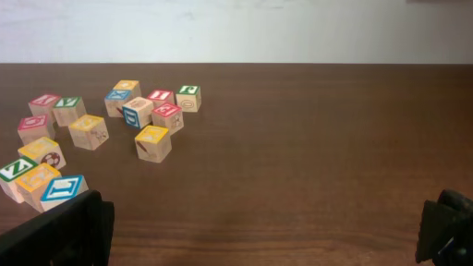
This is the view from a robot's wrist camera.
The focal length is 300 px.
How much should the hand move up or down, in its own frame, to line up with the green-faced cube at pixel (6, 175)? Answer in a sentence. In the gripper frame, the vertical correction needed to align with the green-faced cube at pixel (6, 175) is 12.1 centimeters down.
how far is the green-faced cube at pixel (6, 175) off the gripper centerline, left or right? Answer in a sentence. The left-right offset of the green-faced cube at pixel (6, 175) with respect to the end effector is 24.5 centimeters to the left.
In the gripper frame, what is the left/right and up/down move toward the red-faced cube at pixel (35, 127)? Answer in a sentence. In the gripper's own frame, pointing the fingers straight at the red-faced cube at pixel (35, 127) calls for a shift of 26.8 centimeters to the left and 11.3 centimeters down.
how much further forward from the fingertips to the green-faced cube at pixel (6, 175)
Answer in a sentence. The axial distance from the jaws to the green-faced cube at pixel (6, 175) is 16.4 centimeters.
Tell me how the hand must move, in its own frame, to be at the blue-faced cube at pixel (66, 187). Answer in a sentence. In the end effector's own frame, reaching the blue-faced cube at pixel (66, 187) takes a move of 17.8 centimeters to the left, 12.3 centimeters down and 15.0 centimeters forward.
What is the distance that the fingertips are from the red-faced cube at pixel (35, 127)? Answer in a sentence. Measured from the fingertips, the red-faced cube at pixel (35, 127) is 38.0 centimeters away.
